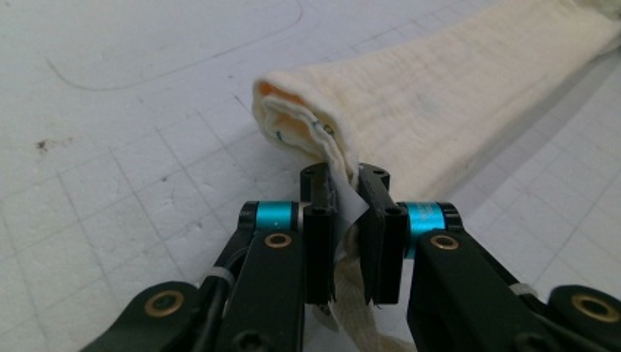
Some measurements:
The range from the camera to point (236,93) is 15.7 cm.
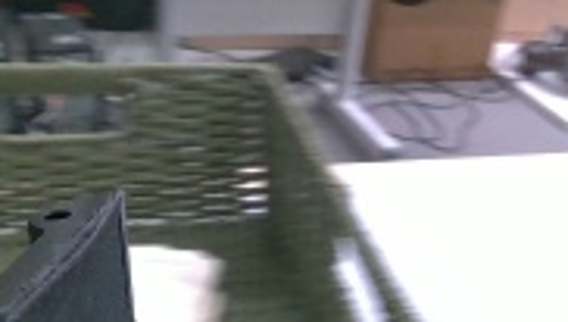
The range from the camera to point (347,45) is 213.6 cm.
